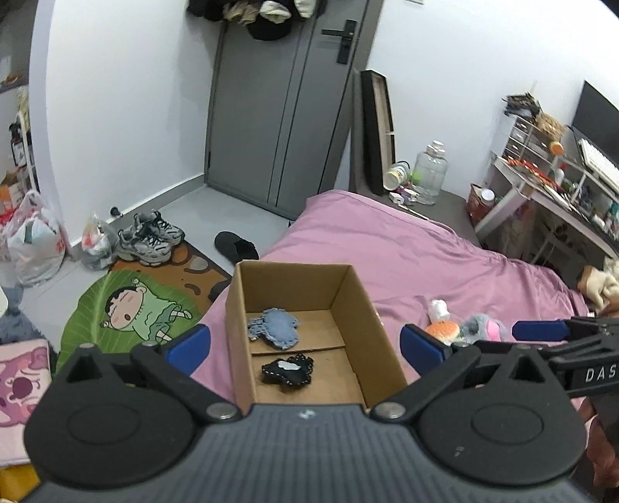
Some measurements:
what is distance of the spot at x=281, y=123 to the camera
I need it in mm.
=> About 1308mm from the camera.
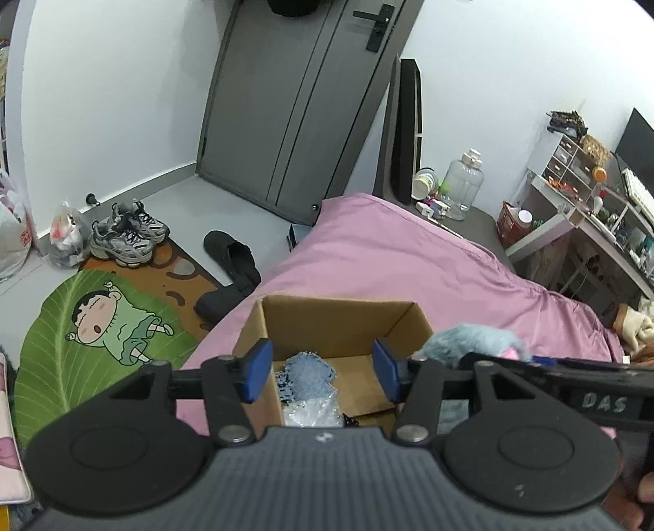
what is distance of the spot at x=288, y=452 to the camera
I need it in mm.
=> About 53mm from the camera.
